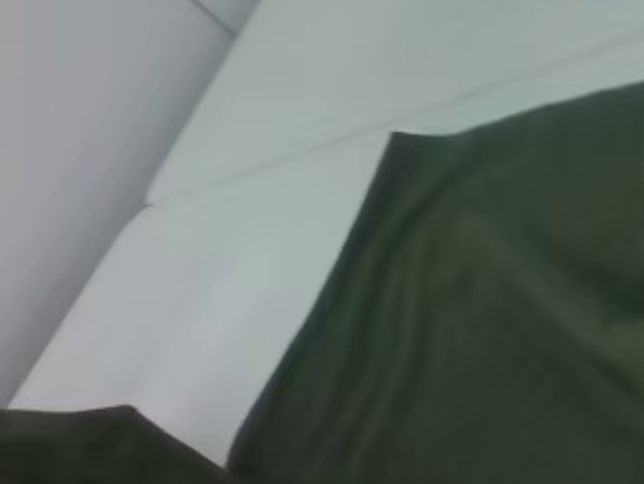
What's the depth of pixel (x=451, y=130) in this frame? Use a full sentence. The camera sees pixel (x=451, y=130) at a depth of 28.4 in.
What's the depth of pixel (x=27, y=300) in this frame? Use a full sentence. The camera sees pixel (x=27, y=300) at a depth of 42.8 in.
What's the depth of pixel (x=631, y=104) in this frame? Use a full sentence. The camera sees pixel (x=631, y=104) at a depth of 23.1 in.
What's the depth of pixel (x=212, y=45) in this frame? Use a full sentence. The camera sees pixel (x=212, y=45) at a depth of 46.6 in.
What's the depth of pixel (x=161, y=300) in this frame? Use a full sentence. The camera sees pixel (x=161, y=300) at a depth of 36.3 in.
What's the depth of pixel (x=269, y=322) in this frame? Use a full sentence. The camera sees pixel (x=269, y=322) at a depth of 29.9 in.
